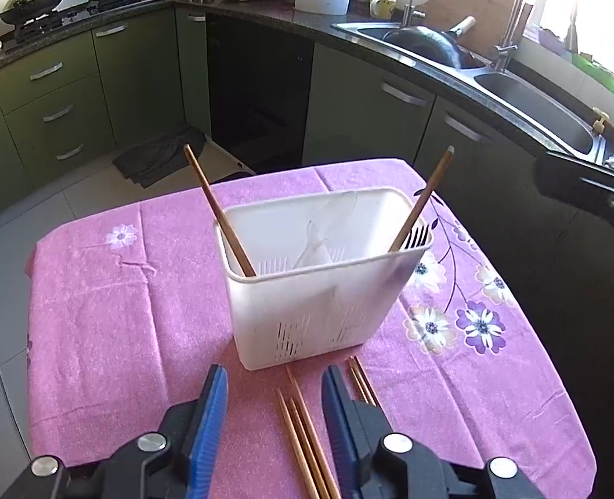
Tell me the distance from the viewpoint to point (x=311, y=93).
104 cm or so.

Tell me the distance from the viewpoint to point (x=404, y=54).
80 cm or so.

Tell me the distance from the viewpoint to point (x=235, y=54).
120 cm or so.

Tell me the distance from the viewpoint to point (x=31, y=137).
118 cm or so.

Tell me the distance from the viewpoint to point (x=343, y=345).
34 cm or so.

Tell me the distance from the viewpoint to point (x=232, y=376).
32 cm or so.

